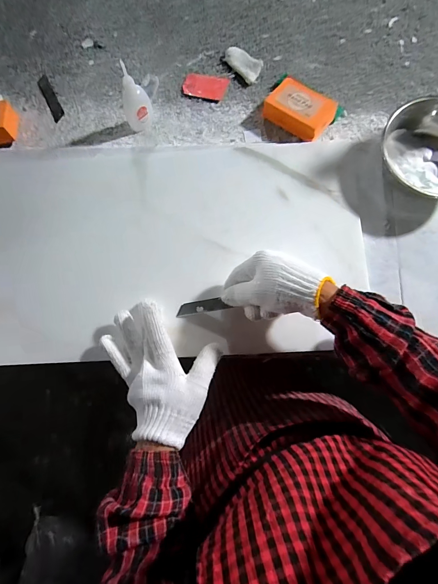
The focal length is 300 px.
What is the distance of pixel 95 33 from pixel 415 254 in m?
0.64

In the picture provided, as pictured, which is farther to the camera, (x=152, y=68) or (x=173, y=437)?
(x=152, y=68)

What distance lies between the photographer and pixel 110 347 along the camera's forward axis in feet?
1.25

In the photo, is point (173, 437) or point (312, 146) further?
point (312, 146)

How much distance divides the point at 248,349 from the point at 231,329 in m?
0.03

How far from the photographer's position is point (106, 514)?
289mm

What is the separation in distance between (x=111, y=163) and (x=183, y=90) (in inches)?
6.84

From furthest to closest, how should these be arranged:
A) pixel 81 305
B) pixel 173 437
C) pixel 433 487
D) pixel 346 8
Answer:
pixel 346 8 > pixel 81 305 > pixel 173 437 > pixel 433 487

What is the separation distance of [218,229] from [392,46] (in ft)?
1.45

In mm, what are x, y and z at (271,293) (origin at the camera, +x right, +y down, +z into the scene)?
(56, 2, 320)

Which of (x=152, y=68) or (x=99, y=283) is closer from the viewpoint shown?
(x=99, y=283)

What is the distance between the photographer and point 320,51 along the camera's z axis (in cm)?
50.7

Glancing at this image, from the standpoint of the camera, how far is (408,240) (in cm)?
42.4

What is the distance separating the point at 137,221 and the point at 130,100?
0.571 ft

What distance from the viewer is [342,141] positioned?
462mm

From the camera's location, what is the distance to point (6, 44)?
0.53 metres

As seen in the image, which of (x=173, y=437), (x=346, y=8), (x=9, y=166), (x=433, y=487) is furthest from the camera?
(x=346, y=8)

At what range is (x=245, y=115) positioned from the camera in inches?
19.11

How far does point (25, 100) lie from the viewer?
50.6 centimetres

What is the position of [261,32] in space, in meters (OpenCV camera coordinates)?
(0.073, -0.443, 0.520)

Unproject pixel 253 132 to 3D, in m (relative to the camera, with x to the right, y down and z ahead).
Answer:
(0.055, -0.251, 0.476)

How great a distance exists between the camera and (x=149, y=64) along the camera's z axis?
51.6 cm

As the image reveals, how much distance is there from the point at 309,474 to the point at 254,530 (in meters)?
0.07
